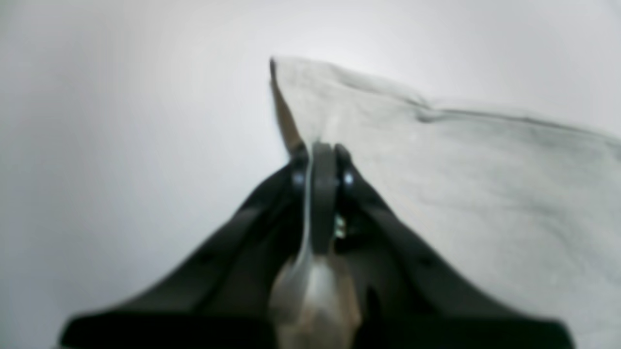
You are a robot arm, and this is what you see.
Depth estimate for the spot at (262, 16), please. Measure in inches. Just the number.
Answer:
4.9
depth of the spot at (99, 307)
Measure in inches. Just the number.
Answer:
4.3
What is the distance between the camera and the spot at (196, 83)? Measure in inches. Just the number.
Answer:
4.8
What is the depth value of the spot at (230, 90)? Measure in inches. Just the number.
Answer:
4.8
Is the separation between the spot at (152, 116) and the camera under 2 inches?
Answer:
nope
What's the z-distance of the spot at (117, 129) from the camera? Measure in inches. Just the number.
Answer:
4.6
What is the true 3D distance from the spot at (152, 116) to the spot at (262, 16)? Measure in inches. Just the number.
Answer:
2.7
